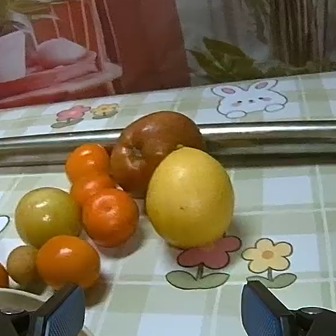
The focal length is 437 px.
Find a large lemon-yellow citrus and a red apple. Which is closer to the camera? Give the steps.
Large lemon-yellow citrus: pixel (188, 195), depth ≈ 25.2 cm
Red apple: pixel (151, 151), depth ≈ 29.4 cm
Compare the depths: 25.2 < 29.4
Closer: large lemon-yellow citrus
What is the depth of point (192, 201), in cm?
25.1
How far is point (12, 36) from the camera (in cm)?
67.9
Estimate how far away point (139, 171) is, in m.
0.298
